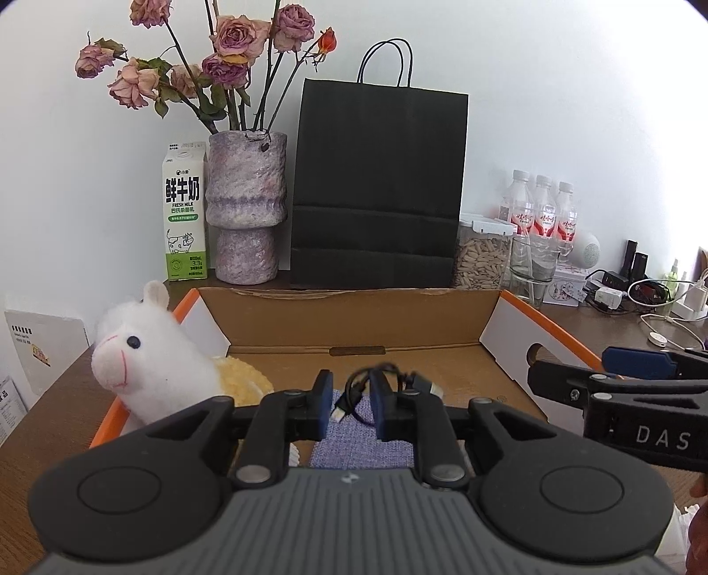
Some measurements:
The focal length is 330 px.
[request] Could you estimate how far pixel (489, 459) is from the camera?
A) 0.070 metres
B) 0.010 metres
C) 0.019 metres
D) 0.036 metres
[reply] A) 0.070 metres
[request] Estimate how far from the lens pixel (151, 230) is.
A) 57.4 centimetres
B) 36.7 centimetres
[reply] A) 57.4 centimetres
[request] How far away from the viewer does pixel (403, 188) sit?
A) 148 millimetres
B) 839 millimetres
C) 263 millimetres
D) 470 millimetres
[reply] D) 470 millimetres
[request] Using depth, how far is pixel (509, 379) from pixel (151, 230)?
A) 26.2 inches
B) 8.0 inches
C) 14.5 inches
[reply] A) 26.2 inches
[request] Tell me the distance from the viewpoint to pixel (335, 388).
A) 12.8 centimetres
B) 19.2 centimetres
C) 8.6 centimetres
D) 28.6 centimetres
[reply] D) 28.6 centimetres
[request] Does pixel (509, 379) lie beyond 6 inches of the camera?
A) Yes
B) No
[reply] A) Yes
